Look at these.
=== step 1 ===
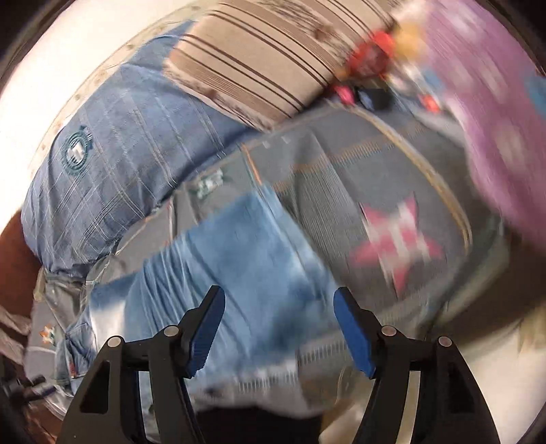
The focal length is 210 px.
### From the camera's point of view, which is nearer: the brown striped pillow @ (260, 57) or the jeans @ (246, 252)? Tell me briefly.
The jeans are closer to the camera.

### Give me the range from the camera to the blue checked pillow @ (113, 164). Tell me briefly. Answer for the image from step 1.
Close to 438 millimetres.

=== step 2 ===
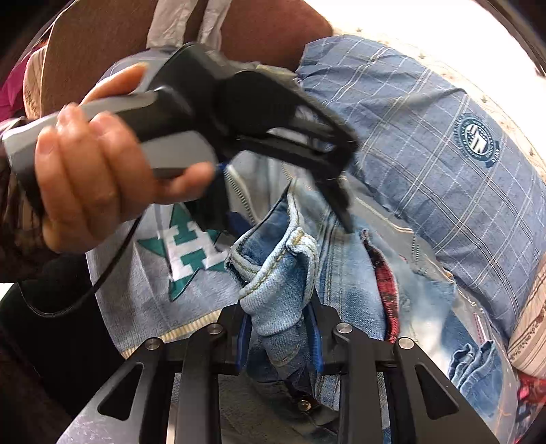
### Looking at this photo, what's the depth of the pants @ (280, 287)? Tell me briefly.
The camera is 100 millimetres from the pants @ (280, 287).

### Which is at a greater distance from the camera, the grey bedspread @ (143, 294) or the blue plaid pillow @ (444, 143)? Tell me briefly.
The blue plaid pillow sits farther back.

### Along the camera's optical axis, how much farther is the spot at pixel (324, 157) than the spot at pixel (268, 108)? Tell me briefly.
23 millimetres.

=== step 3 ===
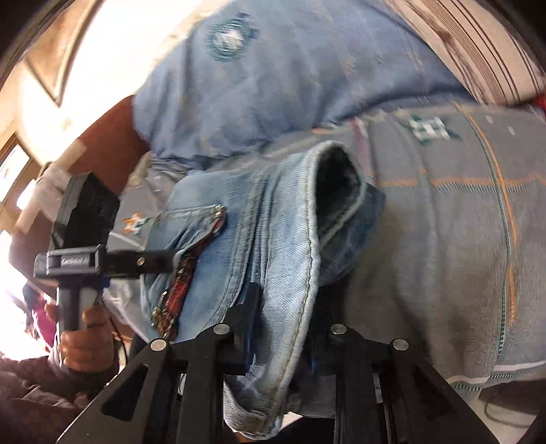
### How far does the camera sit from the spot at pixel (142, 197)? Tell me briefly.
I'd estimate 627 millimetres.

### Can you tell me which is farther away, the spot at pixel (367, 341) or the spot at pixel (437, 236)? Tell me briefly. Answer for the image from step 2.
It's the spot at pixel (437, 236).

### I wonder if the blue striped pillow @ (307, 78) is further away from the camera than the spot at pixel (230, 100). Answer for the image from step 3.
no

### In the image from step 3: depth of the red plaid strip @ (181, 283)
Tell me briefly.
I'd estimate 134 millimetres.

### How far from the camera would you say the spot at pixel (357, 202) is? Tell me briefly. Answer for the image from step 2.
398 millimetres from the camera.

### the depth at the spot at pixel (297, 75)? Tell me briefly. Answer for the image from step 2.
That's 534 millimetres.

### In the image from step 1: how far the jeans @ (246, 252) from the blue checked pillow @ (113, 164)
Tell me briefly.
Approximately 523 millimetres.

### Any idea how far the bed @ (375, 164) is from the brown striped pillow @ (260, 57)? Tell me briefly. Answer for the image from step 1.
That's roughly 301 millimetres.

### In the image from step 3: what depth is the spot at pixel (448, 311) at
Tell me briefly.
Approximately 132 millimetres.

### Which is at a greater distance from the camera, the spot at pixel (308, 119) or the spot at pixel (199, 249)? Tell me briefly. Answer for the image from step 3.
The spot at pixel (308, 119) is deeper.

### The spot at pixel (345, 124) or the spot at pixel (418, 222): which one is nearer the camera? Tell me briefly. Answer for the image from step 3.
The spot at pixel (418, 222) sits closer.

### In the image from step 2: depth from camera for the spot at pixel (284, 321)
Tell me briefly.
Its depth is about 99 millimetres.

